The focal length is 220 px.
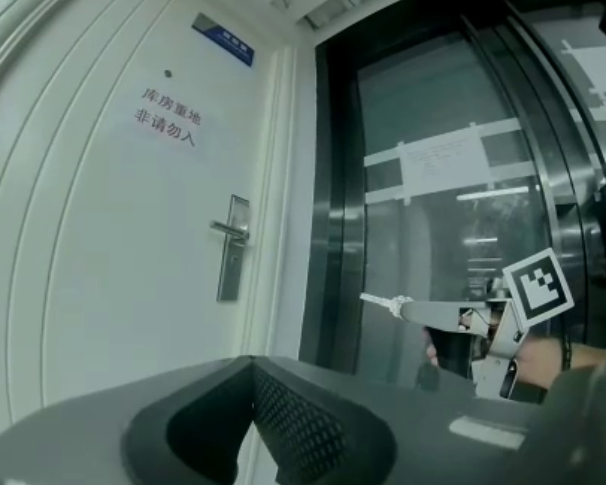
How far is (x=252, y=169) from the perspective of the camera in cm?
74.3

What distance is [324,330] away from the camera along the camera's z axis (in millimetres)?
812

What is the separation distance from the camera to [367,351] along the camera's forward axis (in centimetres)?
78.6

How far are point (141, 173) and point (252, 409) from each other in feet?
1.897

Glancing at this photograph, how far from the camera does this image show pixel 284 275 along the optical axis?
0.768 meters

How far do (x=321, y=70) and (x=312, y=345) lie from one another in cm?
139.6

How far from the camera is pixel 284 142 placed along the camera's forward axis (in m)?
0.821

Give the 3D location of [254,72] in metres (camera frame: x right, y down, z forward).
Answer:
(-0.170, -0.707, 0.789)

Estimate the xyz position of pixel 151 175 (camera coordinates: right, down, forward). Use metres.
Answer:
(-0.375, -0.176, 0.473)

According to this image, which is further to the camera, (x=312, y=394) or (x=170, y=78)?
(x=170, y=78)

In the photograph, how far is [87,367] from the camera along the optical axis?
1.032 feet

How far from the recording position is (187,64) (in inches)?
21.85

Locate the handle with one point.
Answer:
[221, 229]

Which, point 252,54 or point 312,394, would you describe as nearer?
point 312,394

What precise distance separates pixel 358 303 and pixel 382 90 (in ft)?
3.313

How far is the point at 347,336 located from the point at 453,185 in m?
0.669

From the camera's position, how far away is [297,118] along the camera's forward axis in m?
0.921

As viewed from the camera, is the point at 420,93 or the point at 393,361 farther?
the point at 420,93
